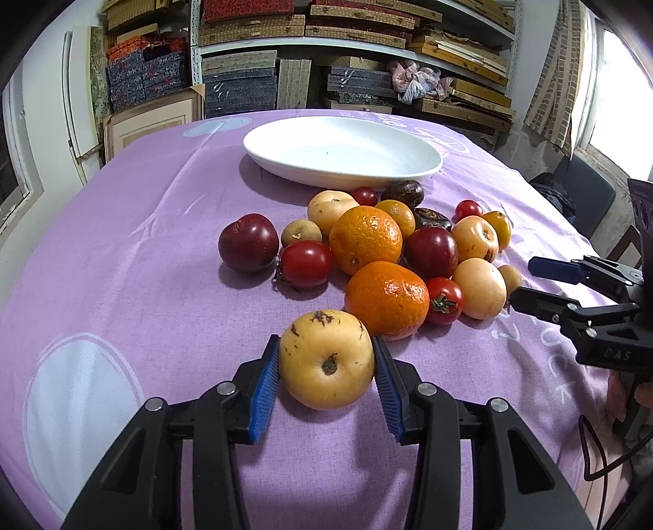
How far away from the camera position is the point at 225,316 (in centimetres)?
14.9

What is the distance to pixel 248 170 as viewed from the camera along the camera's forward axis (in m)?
0.29

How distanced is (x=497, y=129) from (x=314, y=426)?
183.1 centimetres

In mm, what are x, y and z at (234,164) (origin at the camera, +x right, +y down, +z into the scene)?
(-126, -153, 300)

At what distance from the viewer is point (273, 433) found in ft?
0.35

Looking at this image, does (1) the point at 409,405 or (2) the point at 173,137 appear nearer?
(1) the point at 409,405

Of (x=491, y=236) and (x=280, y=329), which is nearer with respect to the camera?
(x=280, y=329)

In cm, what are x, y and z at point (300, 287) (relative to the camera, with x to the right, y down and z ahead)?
(-1.8, 0.7, 16.8)

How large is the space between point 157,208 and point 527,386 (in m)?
0.38

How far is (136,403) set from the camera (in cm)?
10.2

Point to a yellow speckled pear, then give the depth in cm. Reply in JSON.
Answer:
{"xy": [326, 366], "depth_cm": 10.0}

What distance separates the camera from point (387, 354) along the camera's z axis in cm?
10.1

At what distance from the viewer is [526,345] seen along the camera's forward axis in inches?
5.58

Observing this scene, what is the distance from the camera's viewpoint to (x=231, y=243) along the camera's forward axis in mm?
148

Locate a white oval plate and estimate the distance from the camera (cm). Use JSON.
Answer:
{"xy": [343, 175], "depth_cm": 20.6}

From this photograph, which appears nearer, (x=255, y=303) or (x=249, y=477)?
(x=249, y=477)

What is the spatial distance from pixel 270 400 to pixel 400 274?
0.288ft

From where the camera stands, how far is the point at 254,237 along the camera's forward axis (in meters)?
0.15

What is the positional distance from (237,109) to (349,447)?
1460 mm
